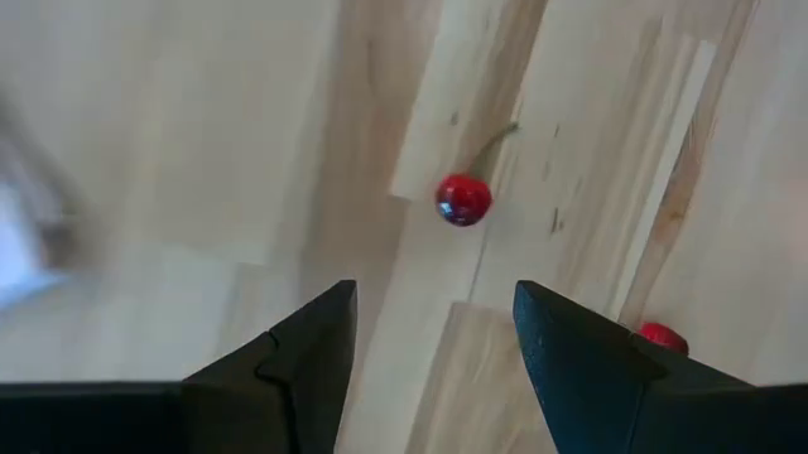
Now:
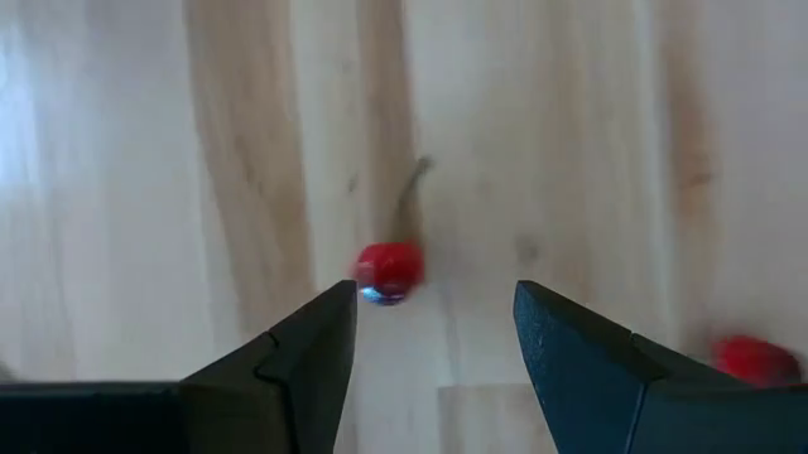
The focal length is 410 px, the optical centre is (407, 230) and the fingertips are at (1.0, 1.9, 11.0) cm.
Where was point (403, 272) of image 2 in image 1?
[474, 204]
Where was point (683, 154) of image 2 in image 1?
[676, 195]
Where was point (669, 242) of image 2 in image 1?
[643, 251]
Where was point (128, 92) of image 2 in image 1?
out of view
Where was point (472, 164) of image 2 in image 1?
[547, 142]
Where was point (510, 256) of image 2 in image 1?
[545, 221]
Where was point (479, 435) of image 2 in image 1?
[466, 345]
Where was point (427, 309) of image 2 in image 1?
[472, 237]
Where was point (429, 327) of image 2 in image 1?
[467, 251]
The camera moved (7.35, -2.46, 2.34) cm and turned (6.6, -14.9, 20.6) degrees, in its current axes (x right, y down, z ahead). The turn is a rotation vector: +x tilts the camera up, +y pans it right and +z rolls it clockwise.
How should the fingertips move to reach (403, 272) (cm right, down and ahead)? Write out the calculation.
In image 1: (474, 204)
Lens distortion: small
With the camera's turn undone = (474, 204) rotated by (-6.6, 14.9, -20.6) degrees = (582, 207)
Shift in x = 582 - 403 = 179 px
Pixels from centre = 582 - 407 = 175 px
Depth = (focal length * move right - pixels from centre * move ahead) / shift = (410 * 7.35 - 175 * 2.34) / 179 = (3013.5 - 409.5) / 179 = 2604 / 179 = 14.5 cm
Right of the camera = (x - centre x) * depth / focal length = (403 - 407) * 14.5 / 410 = -0.1 cm
Down from the camera = (y - centre y) * depth / focal length = (272 - 230) * 14.5 / 410 = 1.5 cm
Offset = (right, down, depth) - fingertips = (-0.1, 1.5, 14.5) - (1.0, 1.9, 11.0) = (-1.1, -0.4, 3.5) cm
Between the fingers? no
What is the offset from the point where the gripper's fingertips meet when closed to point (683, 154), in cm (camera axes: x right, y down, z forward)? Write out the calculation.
In image 1: (676, 195)
Lens distortion: small
With the camera's turn undone = (676, 195) rotated by (-6.6, 14.9, -20.6) degrees = (824, 105)
Shift in x = 824 - 683 = 141 px
Pixels from centre = 824 - 407 = 417 px
Depth = (focal length * move right - pixels from centre * move ahead) / shift = (410 * 7.35 - 417 * 2.34) / 141 = (3013.5 - 975.78) / 141 = 2037.72 / 141 = 14.5 cm
Right of the camera = (x - centre x) * depth / focal length = (683 - 407) * 14.5 / 410 = 9.8 cm
Down from the camera = (y - centre y) * depth / focal length = (154 - 230) * 14.5 / 410 = -2.7 cm
Offset = (right, down, depth) - fingertips = (9.8, -2.7, 14.5) - (1.0, 1.9, 11.0) = (8.8, -4.6, 3.5) cm
Between the fingers? no
